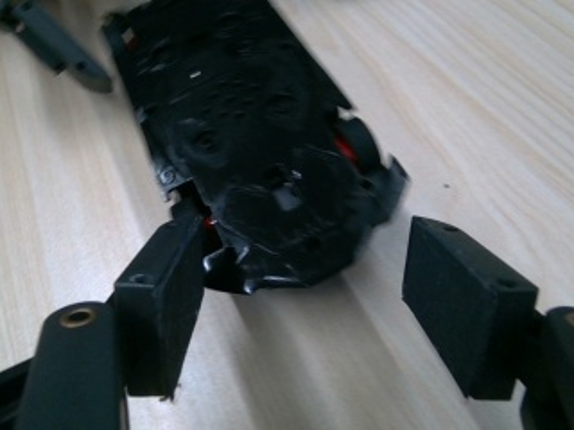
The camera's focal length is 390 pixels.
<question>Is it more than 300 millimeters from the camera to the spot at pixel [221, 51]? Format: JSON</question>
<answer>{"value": false}</answer>
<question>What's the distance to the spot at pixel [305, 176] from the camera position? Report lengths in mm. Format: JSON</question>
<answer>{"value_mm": 94}</answer>
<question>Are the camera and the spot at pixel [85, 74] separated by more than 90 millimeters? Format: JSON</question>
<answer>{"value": true}</answer>
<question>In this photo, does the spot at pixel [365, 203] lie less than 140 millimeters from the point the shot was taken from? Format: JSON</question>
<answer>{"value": true}</answer>
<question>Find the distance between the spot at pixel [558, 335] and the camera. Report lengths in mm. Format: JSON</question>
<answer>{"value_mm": 60}</answer>
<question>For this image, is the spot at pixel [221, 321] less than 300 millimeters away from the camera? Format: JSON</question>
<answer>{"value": true}</answer>
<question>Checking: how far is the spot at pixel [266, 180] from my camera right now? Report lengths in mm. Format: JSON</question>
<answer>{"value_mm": 95}</answer>
